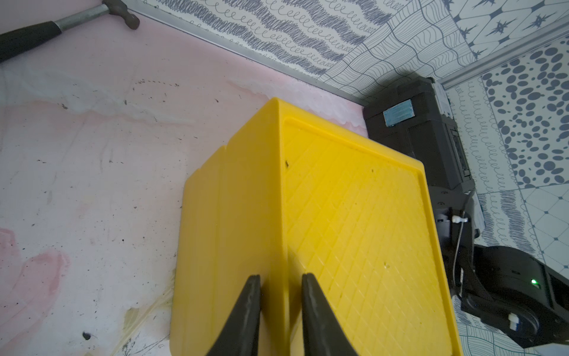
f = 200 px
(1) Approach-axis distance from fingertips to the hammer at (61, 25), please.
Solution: About 21.9 cm.
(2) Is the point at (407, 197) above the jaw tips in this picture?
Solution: Yes.
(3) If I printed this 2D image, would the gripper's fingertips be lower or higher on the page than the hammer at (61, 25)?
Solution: Lower.
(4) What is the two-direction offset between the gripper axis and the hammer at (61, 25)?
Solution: Left: 25.8 cm, up: 13.0 cm.
